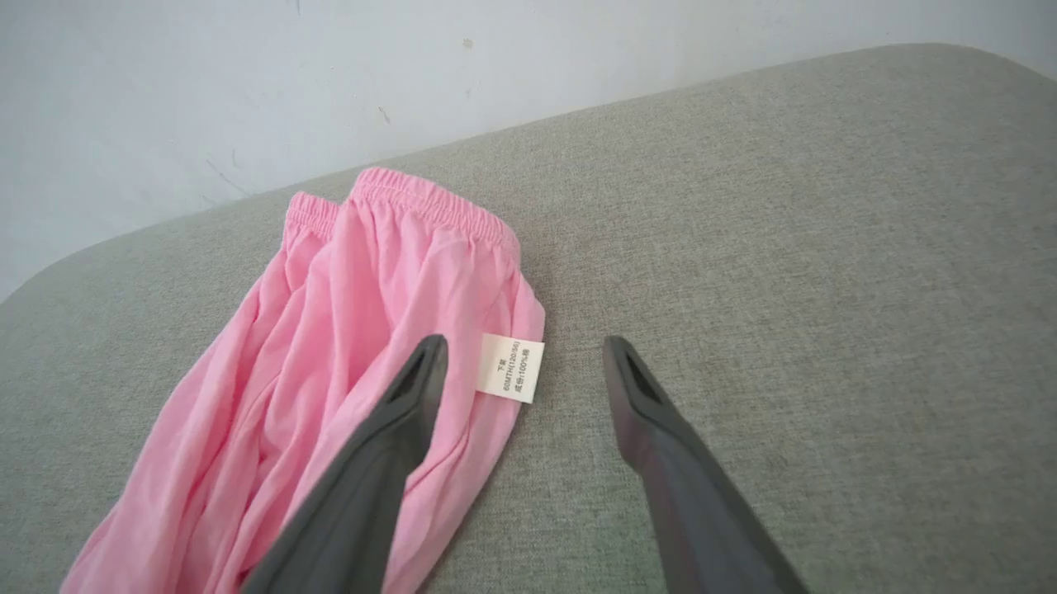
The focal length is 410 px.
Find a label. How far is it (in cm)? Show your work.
Pixel: (510, 367)
Edges: (504, 397), (514, 339)
Apparent span = √((514 - 504)² + (397 - 339)²) = 59 px
Actual span ≈ 2.3 cm
Distance from the camera = focal length · actual span / apparent span = 410 · 2.3 / 59 = 16.0 cm
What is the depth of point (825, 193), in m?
0.206
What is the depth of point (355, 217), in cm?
17.4
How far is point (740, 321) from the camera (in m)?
0.170
